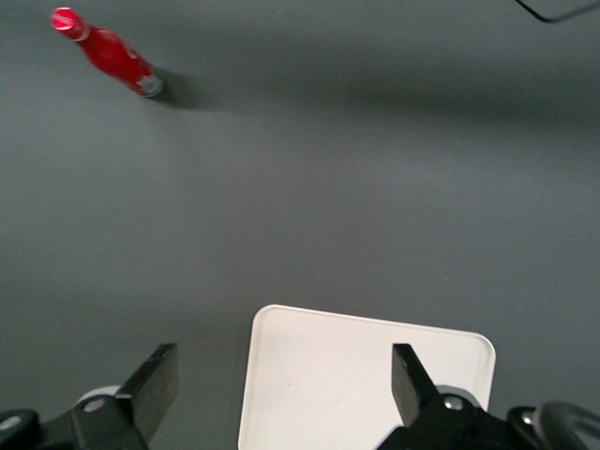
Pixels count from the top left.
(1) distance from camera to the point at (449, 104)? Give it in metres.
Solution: approximately 0.558 metres
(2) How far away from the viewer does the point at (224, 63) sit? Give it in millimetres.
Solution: approximately 573 millimetres
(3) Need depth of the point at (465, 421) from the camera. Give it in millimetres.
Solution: approximately 87 millimetres
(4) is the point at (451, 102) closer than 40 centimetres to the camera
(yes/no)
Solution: no
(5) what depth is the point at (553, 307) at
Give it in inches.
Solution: approximately 21.9 inches
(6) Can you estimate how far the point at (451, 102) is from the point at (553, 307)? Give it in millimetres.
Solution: approximately 356 millimetres
